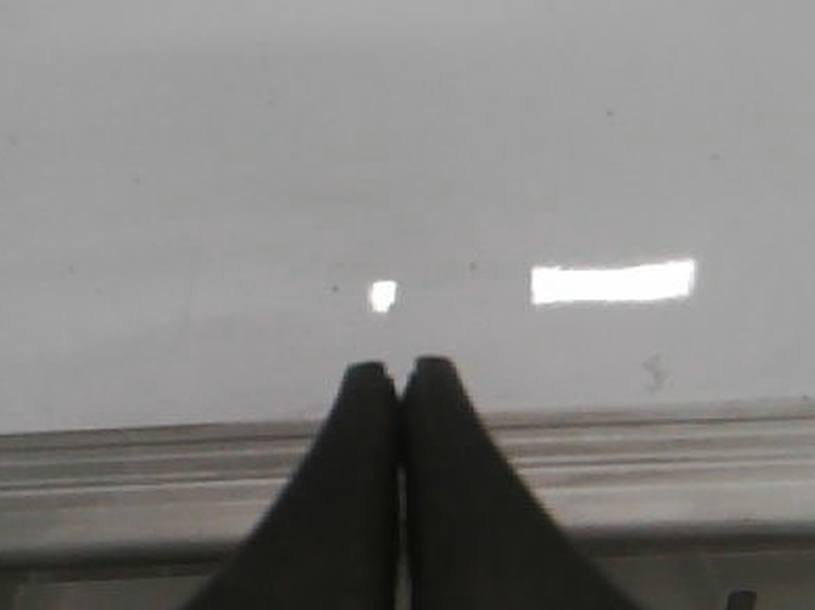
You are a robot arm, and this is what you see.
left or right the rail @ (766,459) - right
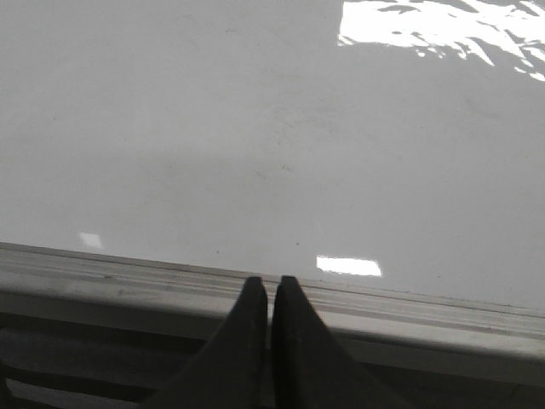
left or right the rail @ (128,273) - left
